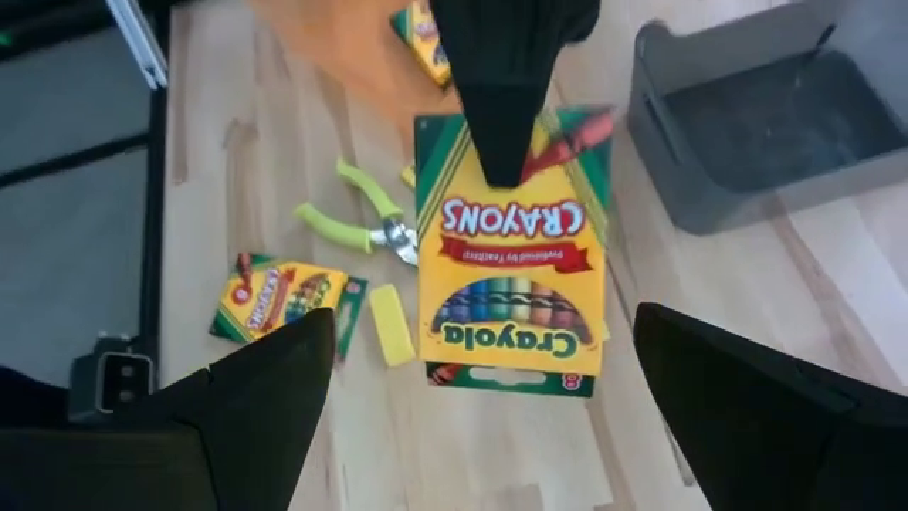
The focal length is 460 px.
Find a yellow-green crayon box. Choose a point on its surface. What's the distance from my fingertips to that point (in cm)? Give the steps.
Where the fingertips would meet: pixel (497, 333), depth ≈ 10.9 cm
Yellow-green crayon box: pixel (512, 242), depth ≈ 16.0 cm
Forward = object depth - fingertip depth = 16.0 - 10.9 = 5.1 cm
Right of the fingertips ≈ 1.0 cm
Down from the fingertips ≈ -2.3 cm
Distance = √(forward² + right² + down²) = √(5.1² + 1.0² + (-2.3)²) = 5.7 cm
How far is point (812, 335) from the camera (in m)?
0.300
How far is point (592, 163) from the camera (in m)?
0.151
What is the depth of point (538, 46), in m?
0.139
